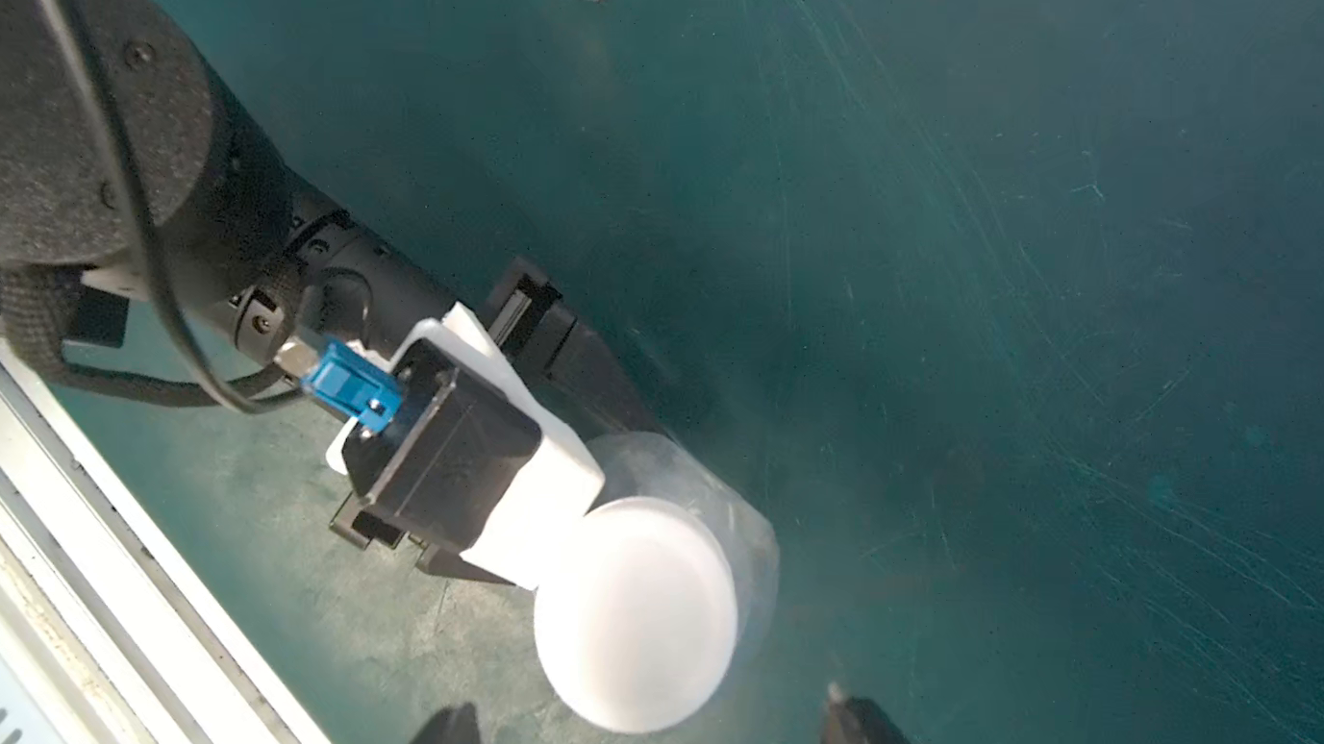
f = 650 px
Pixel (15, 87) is 6.6 in above the table.
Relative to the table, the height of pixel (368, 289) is 3.8 in.
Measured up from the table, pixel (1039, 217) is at 0.0 in.
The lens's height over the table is 11.6 in.
